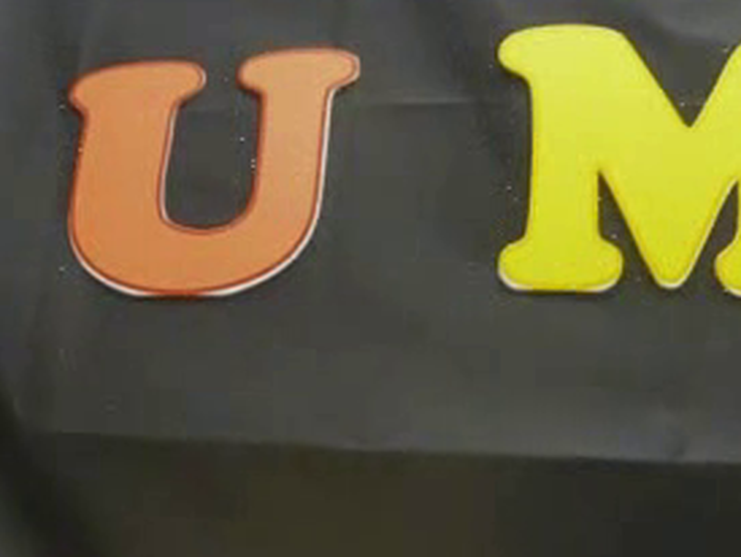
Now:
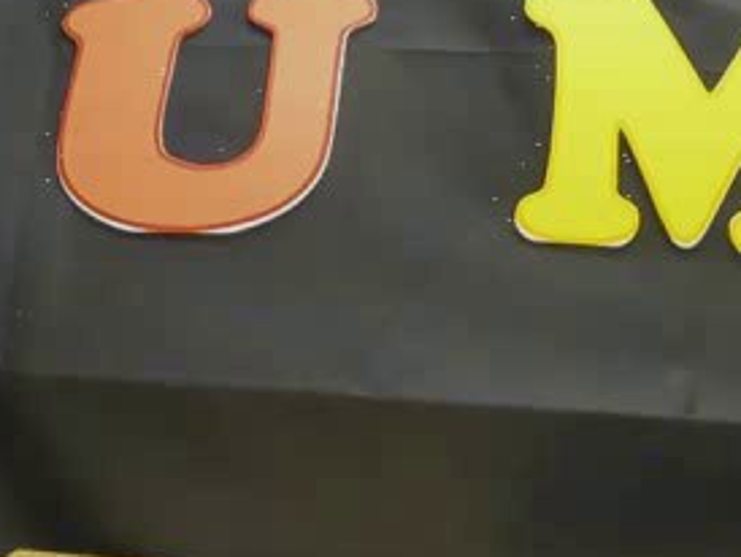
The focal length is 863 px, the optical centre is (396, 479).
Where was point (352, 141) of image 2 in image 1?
[341, 199]
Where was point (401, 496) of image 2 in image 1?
[398, 541]
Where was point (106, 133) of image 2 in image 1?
[112, 201]
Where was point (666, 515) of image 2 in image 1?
[661, 556]
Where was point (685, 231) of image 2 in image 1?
[670, 270]
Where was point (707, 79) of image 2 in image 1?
[685, 114]
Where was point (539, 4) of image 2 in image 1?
[514, 50]
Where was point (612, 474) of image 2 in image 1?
[604, 517]
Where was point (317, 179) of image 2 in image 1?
[309, 237]
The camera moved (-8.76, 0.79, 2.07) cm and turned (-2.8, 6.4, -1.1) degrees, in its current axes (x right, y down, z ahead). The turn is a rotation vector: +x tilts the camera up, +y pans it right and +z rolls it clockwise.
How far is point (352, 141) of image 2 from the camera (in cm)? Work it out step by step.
Match in image 1: (341, 199)
Lens distortion: too large to triangulate
Depth by eye ~ 69.3 cm
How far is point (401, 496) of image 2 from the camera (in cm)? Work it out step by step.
Match in image 1: (398, 541)
Lens distortion: too large to triangulate
Depth by eye ~ 72.6 cm
